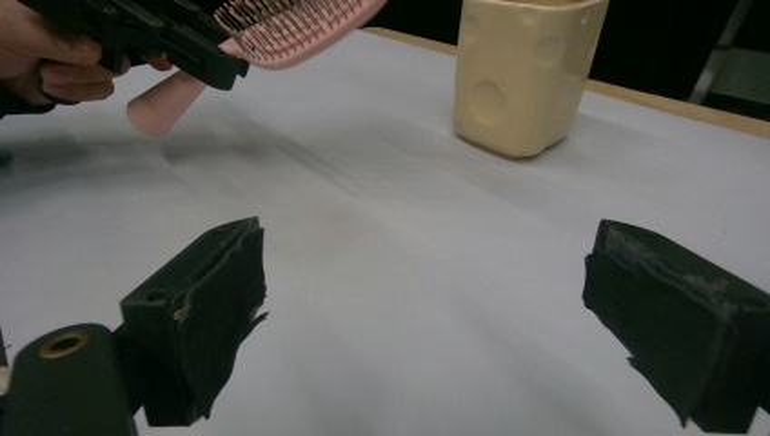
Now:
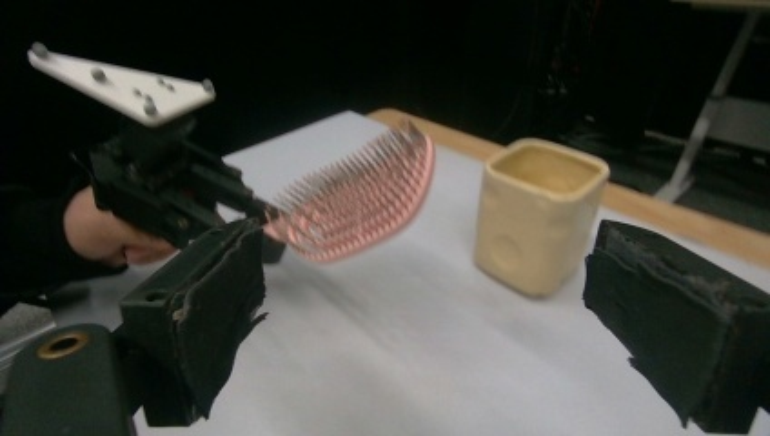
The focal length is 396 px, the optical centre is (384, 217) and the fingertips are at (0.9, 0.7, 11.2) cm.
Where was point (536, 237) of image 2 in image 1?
[522, 70]
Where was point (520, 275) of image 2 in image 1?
[503, 131]
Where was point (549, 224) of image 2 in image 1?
[537, 46]
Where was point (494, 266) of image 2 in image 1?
[474, 124]
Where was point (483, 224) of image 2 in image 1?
[462, 71]
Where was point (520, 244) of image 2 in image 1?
[502, 87]
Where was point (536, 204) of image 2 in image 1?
[520, 20]
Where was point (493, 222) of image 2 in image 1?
[472, 66]
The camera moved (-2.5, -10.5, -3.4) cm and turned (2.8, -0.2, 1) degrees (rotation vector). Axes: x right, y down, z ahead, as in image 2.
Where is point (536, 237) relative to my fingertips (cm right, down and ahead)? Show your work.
Same point in image 1: (522, 70)
Lens distortion: small
Corrected for the turn = (522, 70) rotated by (-2.8, 0.2, -1) degrees = (519, 89)
Shift in y = 89 - 237 = -148 px
Pixels from centre = 89 - 217 = -128 px
Depth = (focal length × move down - pixels from centre × move ahead) / shift = (396 × (-10.5) - (-128) × (-3.4)) / (-148) = (-4158 - 435.2) / (-148) = -4593.2 / (-148) = 31.0 cm
Right of the camera = (x - centre x) × depth / focal length = (536 - 384) × 31.0 / 396 = 11.9 cm
Down from the camera = (y - centre y) × depth / focal length = (237 - 217) × 31.0 / 396 = 1.6 cm
Offset = (right, down, depth) - fingertips = (11.9, 1.6, 31.0) - (0.9, 0.7, 11.2) = (11.0, 0.9, 19.8) cm
Between the fingers? no
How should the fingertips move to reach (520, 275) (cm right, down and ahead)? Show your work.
Same point in image 1: (503, 131)
Lens distortion: small
Corrected for the turn = (503, 131) rotated by (-2.8, 0.2, -1) degrees = (502, 149)
Shift in y = 149 - 275 = -126 px
Pixels from centre = 149 - 217 = -68 px
Depth = (focal length × move down - pixels from centre × move ahead) / shift = (396 × (-10.5) - (-68) × (-3.4)) / (-126) = (-4158 - 231.2) / (-126) = -4389.2 / (-126) = 34.8 cm
Right of the camera = (x - centre x) × depth / focal length = (520 - 384) × 34.8 / 396 = 12.0 cm
Down from the camera = (y - centre y) × depth / focal length = (275 - 217) × 34.8 / 396 = 5.1 cm
Offset = (right, down, depth) - fingertips = (12.0, 5.1, 34.8) - (0.9, 0.7, 11.2) = (11.1, 4.4, 23.6) cm
Between the fingers? no
